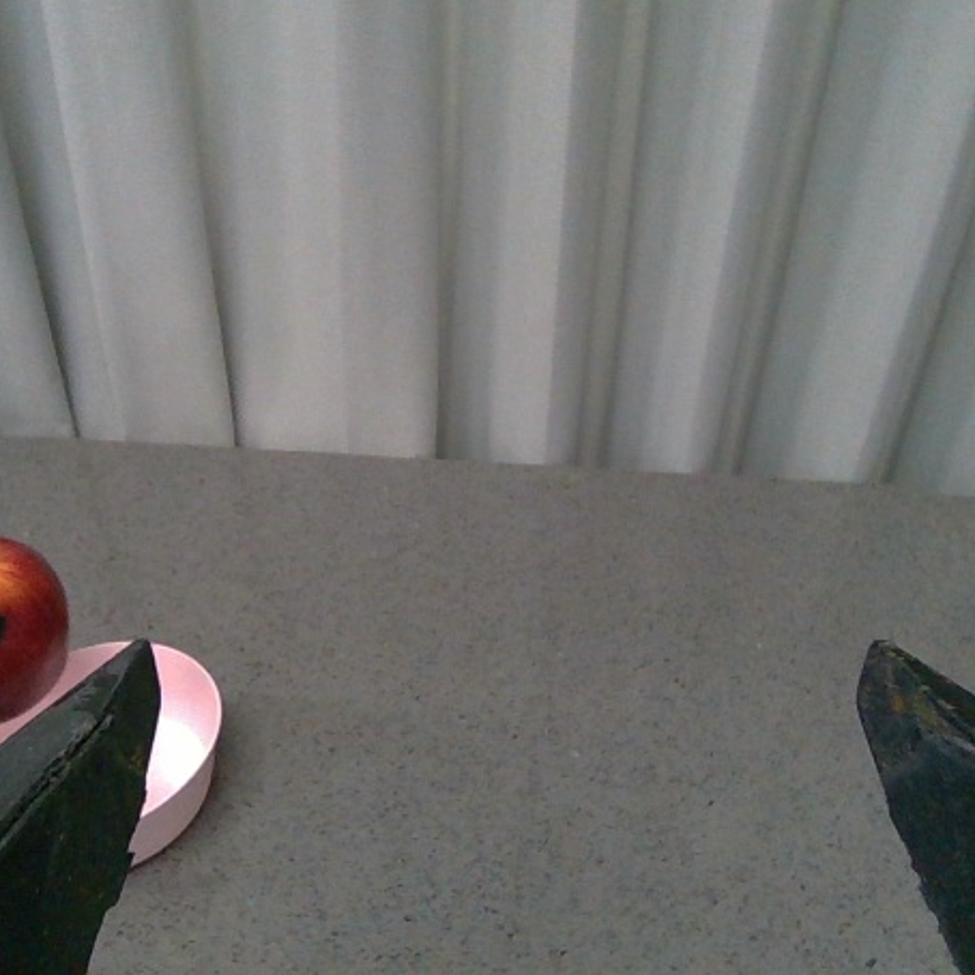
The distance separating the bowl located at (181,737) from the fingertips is 0.38 meters.
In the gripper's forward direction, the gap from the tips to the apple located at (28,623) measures 0.20 meters.
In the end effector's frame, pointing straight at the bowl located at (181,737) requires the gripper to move down.
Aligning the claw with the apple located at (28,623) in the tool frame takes 0.17 meters left and 0.16 meters down.
